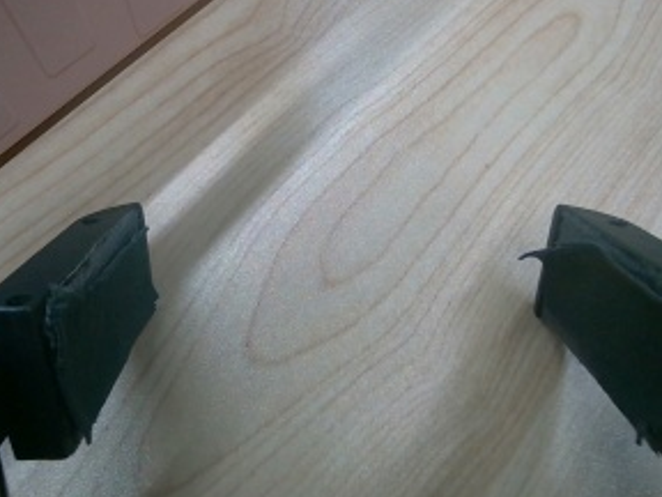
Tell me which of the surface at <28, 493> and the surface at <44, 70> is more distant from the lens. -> the surface at <44, 70>
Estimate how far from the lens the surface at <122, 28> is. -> about 117 mm
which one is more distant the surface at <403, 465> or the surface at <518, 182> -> the surface at <518, 182>
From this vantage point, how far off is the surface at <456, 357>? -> about 101 mm
